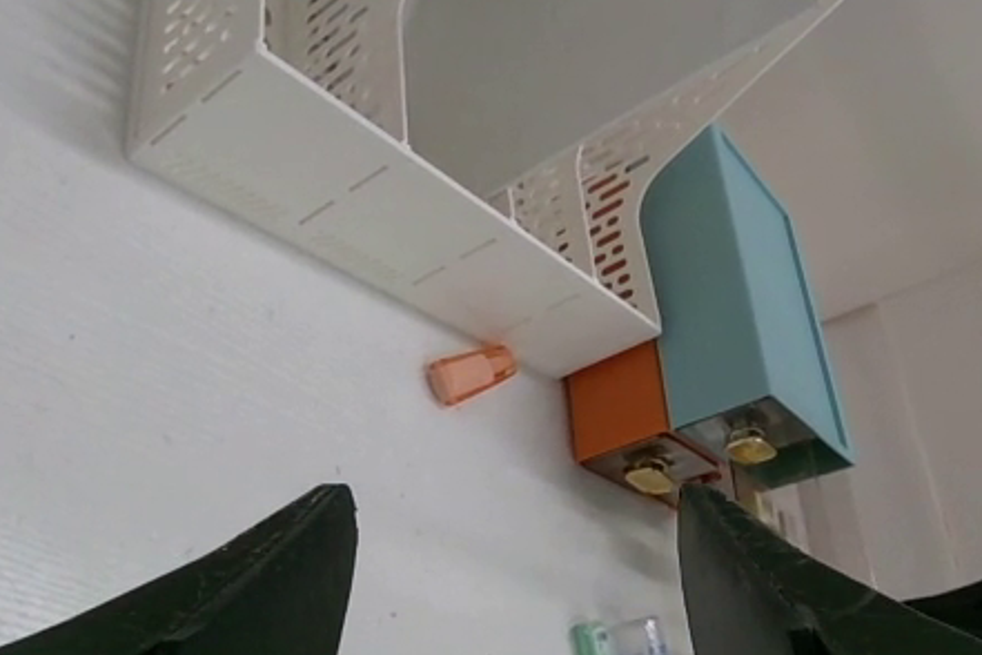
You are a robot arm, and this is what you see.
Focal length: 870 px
Q: In the picture, is moving to the teal-topped drawer box at (x=749, y=382) from the centre a move away from or towards the right edge?
A: towards
Q: Which side edge, right or left, would the teal-topped drawer box at (x=749, y=382) leave the frame through if it took the longest horizontal path out?
A: left
